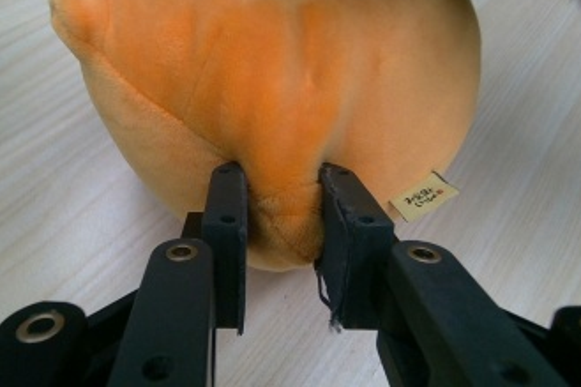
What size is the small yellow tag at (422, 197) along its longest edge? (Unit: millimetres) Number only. 17
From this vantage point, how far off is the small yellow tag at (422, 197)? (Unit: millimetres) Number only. 115
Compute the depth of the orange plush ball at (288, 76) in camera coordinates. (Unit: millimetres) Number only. 105
